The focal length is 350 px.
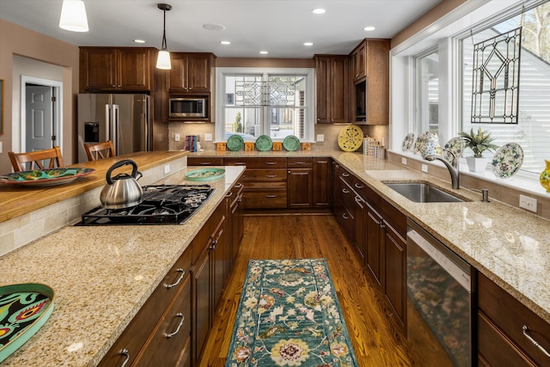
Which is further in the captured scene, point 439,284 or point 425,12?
point 425,12

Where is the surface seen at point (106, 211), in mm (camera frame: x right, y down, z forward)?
(-848, 138, 1753)

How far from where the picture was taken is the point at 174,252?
126 centimetres

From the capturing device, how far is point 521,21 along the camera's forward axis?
238 cm

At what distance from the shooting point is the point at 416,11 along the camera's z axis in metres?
3.40

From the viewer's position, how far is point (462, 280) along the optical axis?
1.35 meters

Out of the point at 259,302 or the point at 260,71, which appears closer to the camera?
the point at 259,302

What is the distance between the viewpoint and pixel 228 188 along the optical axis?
262cm

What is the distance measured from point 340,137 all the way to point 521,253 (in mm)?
4646

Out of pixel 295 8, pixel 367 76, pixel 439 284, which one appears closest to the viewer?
pixel 439 284

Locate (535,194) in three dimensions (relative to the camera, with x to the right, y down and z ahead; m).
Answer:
(1.35, 0.06, 1.81)

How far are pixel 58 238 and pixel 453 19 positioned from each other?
3.15 m

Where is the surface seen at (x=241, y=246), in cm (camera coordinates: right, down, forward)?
(-37, 71, 394)

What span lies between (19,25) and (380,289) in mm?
4825

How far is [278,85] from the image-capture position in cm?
592

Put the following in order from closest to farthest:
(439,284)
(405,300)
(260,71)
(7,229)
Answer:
(7,229) < (439,284) < (405,300) < (260,71)

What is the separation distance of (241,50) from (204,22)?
1377 mm

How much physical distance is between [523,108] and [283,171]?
3.26 metres

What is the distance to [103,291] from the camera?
37.3 inches

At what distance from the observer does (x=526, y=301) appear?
3.15ft

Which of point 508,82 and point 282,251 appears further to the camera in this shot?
point 282,251

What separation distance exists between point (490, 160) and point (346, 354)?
6.27ft

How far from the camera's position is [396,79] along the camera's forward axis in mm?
4309
